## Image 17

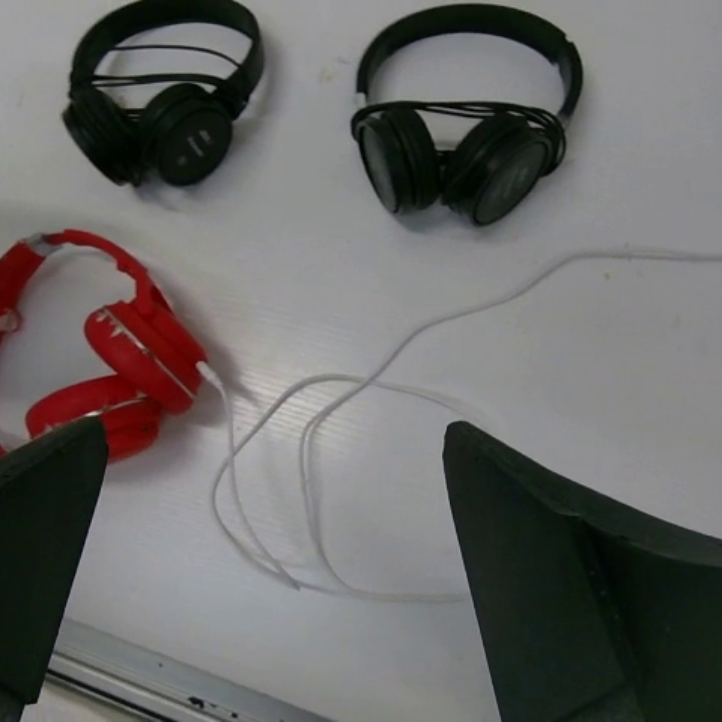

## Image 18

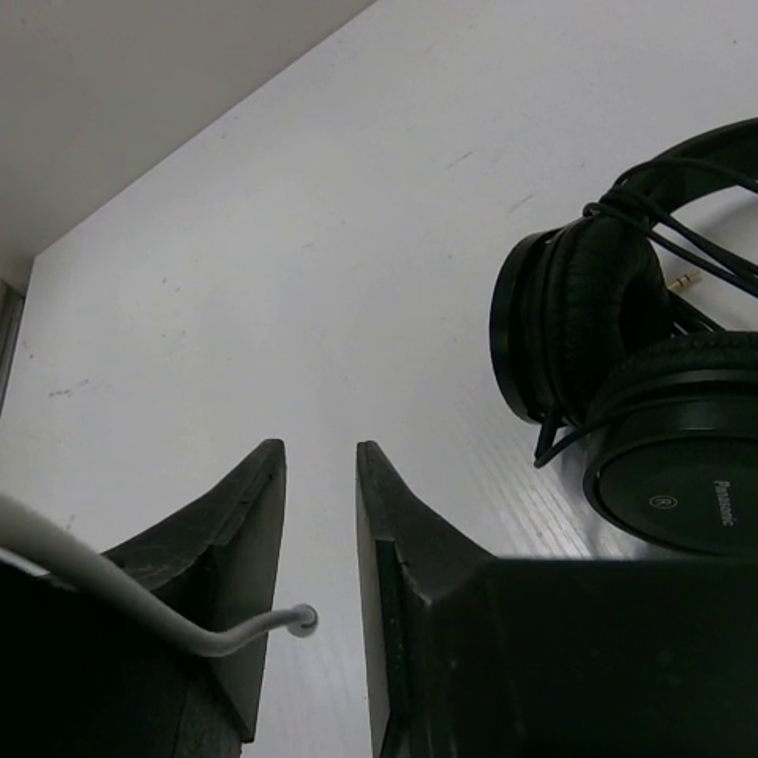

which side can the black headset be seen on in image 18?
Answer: right
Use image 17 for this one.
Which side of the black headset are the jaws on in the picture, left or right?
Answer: right
